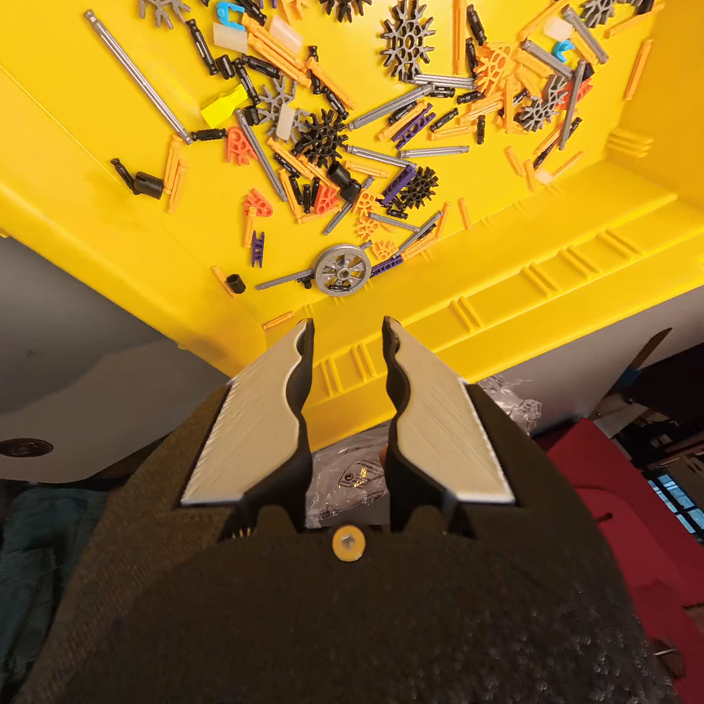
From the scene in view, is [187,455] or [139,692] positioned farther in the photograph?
[187,455]

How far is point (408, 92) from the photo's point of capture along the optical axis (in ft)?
0.447

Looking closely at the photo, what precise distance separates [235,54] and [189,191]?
5.9 cm

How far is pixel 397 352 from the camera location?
11.1 centimetres

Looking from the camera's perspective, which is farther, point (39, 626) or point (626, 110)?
point (39, 626)

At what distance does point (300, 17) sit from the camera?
0.359 ft

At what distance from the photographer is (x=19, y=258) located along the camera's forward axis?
14.6 cm

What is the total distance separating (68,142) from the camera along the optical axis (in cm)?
11.6

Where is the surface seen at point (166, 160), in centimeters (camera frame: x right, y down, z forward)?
(-8.4, -8.6, 13.3)

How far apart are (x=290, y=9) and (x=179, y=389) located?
25.1cm

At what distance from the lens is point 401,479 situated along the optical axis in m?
0.073

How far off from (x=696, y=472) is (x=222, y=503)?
5027 millimetres

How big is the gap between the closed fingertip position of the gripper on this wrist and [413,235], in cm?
8.9

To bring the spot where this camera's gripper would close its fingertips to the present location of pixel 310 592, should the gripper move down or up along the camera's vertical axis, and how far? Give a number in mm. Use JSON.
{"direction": "down", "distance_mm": 52}

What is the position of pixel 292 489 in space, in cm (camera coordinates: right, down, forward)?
(-1.4, 3.3, 7.1)

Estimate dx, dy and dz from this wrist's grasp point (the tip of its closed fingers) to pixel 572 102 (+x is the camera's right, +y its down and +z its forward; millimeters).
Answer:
(115, -117, 2)

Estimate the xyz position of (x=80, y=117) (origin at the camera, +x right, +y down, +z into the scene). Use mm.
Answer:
(-105, -91, 115)

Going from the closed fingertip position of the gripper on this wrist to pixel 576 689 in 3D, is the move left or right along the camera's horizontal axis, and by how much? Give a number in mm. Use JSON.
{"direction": "right", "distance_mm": 28}

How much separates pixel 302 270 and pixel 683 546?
1.989ft

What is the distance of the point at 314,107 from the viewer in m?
0.132

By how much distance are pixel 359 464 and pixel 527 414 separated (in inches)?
5.53

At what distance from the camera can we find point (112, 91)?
0.367 feet

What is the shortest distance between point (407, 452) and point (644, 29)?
0.235 meters

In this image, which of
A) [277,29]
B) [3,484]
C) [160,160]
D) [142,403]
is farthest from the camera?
[3,484]

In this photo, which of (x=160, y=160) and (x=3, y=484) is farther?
(x=3, y=484)

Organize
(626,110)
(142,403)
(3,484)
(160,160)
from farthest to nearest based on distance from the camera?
1. (3,484)
2. (142,403)
3. (626,110)
4. (160,160)

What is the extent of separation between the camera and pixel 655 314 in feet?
0.869
